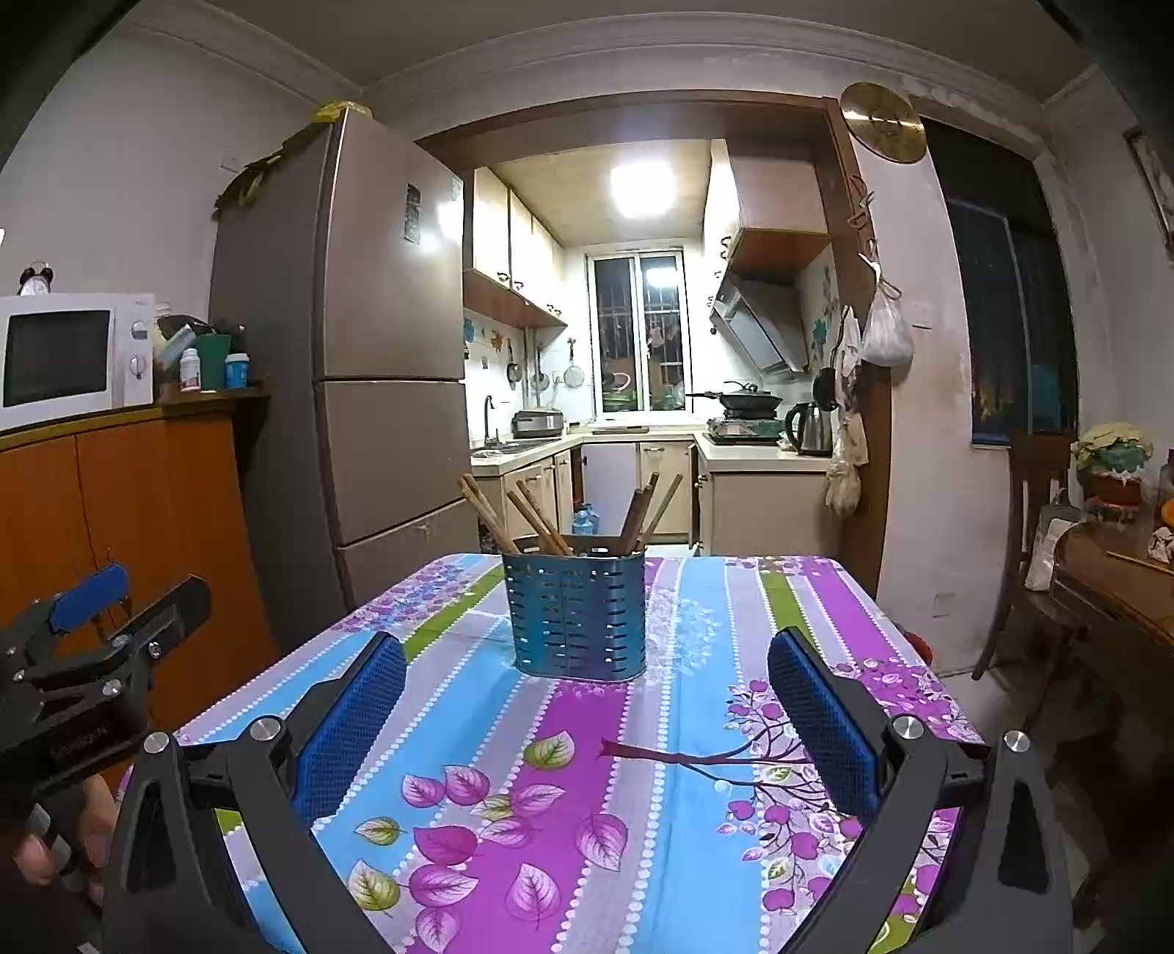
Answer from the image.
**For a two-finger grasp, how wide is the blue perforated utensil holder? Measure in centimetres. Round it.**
It measures about 14 cm.

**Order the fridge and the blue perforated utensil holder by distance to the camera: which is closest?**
Pretty sure it's the blue perforated utensil holder.

